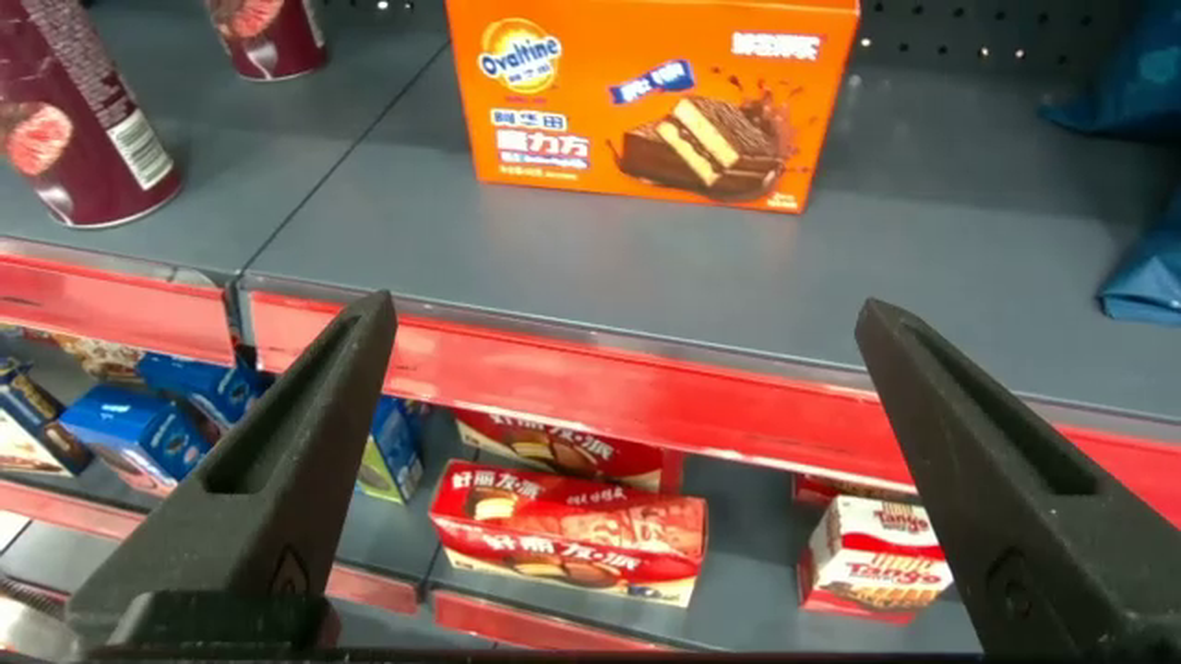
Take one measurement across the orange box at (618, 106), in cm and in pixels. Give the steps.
True span ≈ 17.6 cm
Opposite edges: (465, 106), (833, 106)
Span in pixels = 833 - 465 = 368 px
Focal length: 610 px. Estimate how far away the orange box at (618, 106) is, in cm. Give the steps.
Depth = focal length · true span / span in pixels = 610 · 17.6 / 368 = 29.2 cm
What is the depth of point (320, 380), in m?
0.098
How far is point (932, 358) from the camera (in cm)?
10.3
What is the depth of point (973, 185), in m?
0.336
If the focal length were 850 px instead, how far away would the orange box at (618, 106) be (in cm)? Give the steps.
Depth = focal length · true span / span in pixels = 850 · 17.6 / 368 = 40.7 cm
